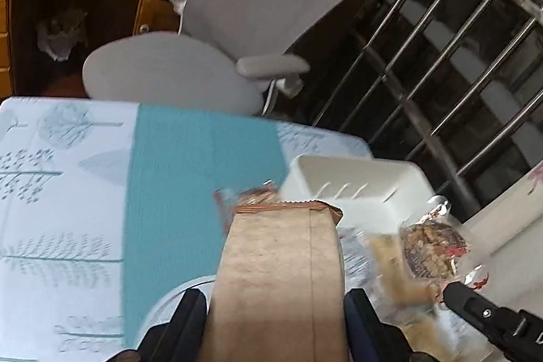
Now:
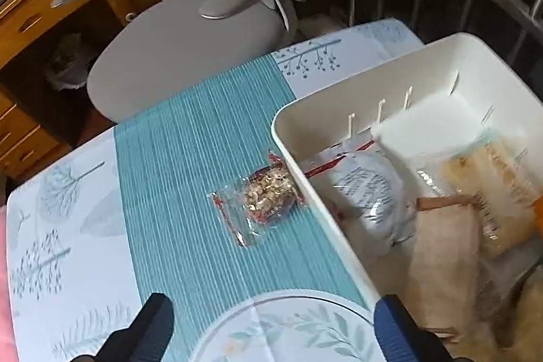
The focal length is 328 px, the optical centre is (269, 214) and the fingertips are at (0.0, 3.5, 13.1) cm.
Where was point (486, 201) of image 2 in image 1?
[399, 270]
